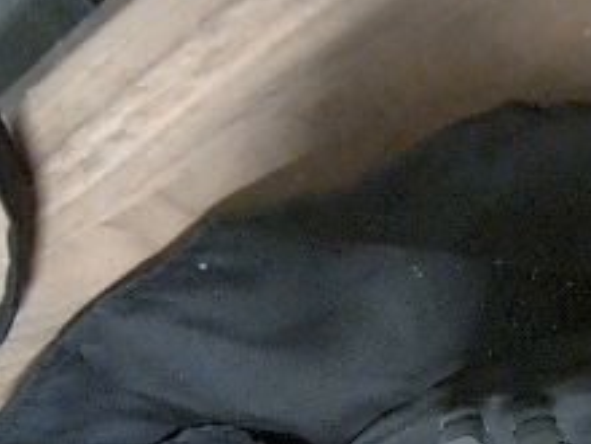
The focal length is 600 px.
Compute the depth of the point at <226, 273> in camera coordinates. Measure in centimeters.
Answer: about 15.0 centimeters
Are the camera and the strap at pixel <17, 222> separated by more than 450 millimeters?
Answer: no
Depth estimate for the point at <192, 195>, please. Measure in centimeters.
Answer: about 15.8 centimeters
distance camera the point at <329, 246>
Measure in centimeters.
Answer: about 13.1 centimeters
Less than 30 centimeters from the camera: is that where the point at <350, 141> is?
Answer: yes
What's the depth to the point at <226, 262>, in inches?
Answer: about 5.9 inches
